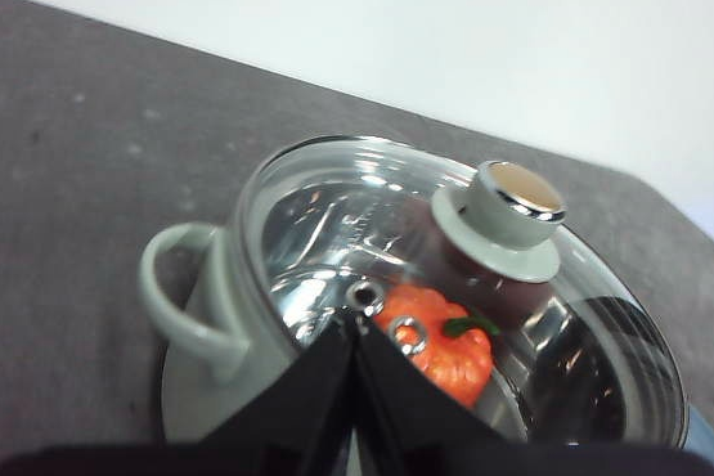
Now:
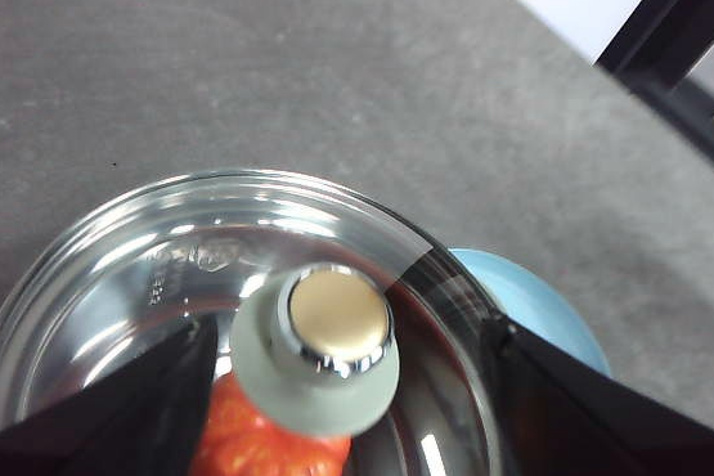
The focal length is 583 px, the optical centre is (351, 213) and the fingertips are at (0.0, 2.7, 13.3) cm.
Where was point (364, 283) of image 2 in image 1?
[541, 183]
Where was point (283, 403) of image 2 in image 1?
[472, 239]
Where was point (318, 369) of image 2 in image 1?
[509, 205]
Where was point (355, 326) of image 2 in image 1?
[535, 195]
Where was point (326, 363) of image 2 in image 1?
[514, 204]
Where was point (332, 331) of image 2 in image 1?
[519, 192]
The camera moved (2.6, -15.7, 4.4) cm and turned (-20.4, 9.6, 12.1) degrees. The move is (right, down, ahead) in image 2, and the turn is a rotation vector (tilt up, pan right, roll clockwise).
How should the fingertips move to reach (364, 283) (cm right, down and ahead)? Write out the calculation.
Match in image 1: (541, 183)
Lens distortion: small
With the camera's turn undone = (541, 183) rotated by (20.4, -9.6, -12.1) degrees = (416, -64)
Disparity in y = -64 - 283 = -347 px
Pixels from centre = -64 - 213 = -277 px
Depth = (focal length * move down - pixels from centre * move ahead) / disparity = (583 * (-15.7) - (-277) * 4.4) / (-347) = (-9153.1 - (-1218.8)) / (-347) = -7934.3 / (-347) = 22.9 cm
Right of the camera = (x - centre x) * depth / focal length = (364 - 351) * 22.9 / 583 = 0.5 cm
Down from the camera = (y - centre y) * depth / focal length = (283 - 213) * 22.9 / 583 = 2.7 cm
From the fingertips = (right, down, depth) - fingertips = (0.5, 2.7, 22.9) - (0.0, 2.7, 13.3) = (0.5, 0.0, 9.6) cm
Would the fingertips close on that exact spot? no
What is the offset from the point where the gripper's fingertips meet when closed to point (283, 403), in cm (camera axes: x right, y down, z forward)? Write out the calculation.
Match in image 1: (472, 239)
Lens distortion: small
With the camera's turn undone = (472, 239) rotated by (20.4, -9.6, -12.1) degrees = (356, 11)
Disparity in y = 11 - 403 = -392 px
Pixels from centre = 11 - 213 = -202 px
Depth = (focal length * move down - pixels from centre * move ahead) / disparity = (583 * (-15.7) - (-202) * 4.4) / (-392) = (-9153.1 - (-888.8)) / (-392) = -8264.3 / (-392) = 21.1 cm
Right of the camera = (x - centre x) * depth / focal length = (283 - 351) * 21.1 / 583 = -2.5 cm
Down from the camera = (y - centre y) * depth / focal length = (403 - 213) * 21.1 / 583 = 6.9 cm
From the fingertips = (right, down, depth) - fingertips = (-2.5, 6.9, 21.1) - (0.0, 2.7, 13.3) = (-2.5, 4.2, 7.8) cm
Would the fingertips close on that exact spot? no
